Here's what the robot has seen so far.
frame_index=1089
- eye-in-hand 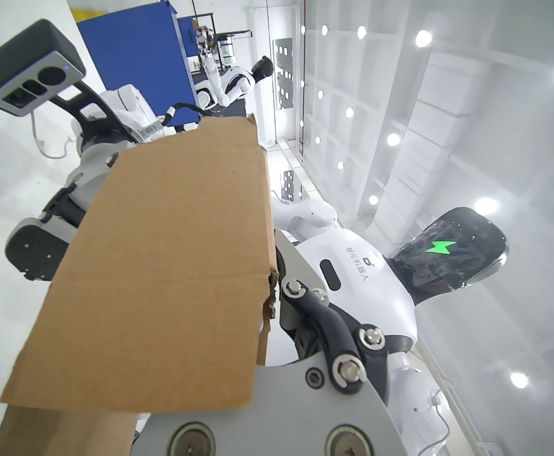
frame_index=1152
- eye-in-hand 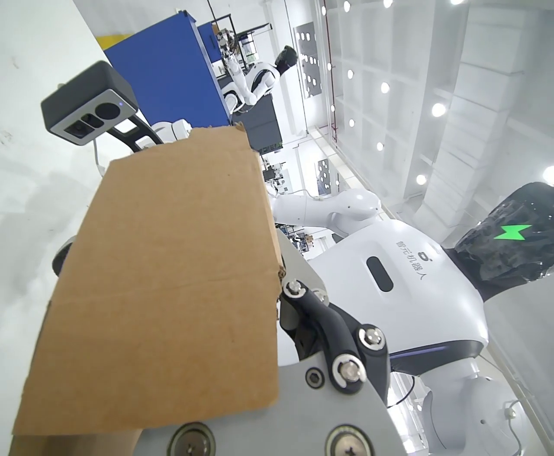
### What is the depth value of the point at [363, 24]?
3971 mm

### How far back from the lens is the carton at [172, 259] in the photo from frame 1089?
72 mm

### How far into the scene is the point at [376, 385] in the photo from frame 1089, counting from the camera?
61 mm

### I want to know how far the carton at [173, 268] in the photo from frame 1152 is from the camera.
69 mm

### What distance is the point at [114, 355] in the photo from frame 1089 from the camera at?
54 mm

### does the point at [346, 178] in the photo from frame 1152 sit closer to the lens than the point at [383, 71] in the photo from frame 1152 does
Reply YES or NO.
NO

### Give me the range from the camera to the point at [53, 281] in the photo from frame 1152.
261 mm

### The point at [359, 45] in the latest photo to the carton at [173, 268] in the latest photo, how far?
6441 mm

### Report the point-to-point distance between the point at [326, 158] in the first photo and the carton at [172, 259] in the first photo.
6752 mm

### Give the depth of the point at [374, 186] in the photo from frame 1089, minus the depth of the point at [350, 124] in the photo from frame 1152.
-1021 mm

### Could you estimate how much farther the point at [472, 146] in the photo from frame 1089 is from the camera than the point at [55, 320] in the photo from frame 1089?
2989 mm

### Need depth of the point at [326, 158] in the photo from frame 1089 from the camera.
6186 mm

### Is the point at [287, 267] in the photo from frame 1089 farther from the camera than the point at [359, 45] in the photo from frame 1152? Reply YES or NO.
NO

